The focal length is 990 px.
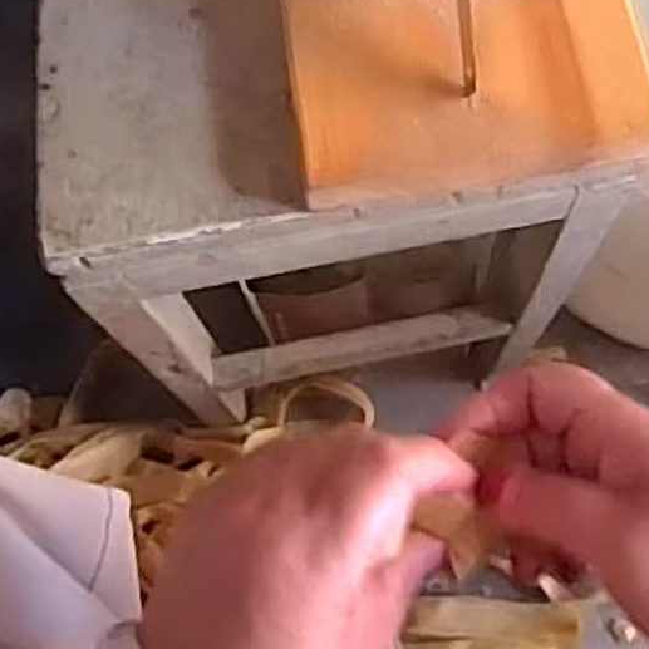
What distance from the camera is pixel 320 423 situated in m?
0.84

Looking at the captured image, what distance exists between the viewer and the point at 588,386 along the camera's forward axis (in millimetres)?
336

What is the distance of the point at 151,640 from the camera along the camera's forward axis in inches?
12.69

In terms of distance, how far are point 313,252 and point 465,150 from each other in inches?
3.64

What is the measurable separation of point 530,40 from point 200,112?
141mm

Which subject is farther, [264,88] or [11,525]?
[11,525]

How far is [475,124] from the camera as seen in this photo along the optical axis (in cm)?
38.0

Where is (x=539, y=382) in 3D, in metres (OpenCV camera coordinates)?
(0.073, 0.018, 0.345)

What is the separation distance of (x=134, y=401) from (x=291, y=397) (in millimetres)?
147

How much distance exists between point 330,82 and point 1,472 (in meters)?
0.24

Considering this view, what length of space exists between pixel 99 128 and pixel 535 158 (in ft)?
0.60

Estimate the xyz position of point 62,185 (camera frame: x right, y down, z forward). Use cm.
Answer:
(-10.9, -5.9, 41.0)

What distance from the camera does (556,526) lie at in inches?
12.61

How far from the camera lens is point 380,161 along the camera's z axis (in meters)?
0.38

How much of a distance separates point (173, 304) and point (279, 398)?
270 mm

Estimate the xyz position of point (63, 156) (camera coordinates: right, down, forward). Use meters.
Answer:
(-0.111, -0.072, 0.415)

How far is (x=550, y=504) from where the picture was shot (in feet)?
1.06

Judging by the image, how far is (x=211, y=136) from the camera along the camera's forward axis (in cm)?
41.1

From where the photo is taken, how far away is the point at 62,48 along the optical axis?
17.06 inches
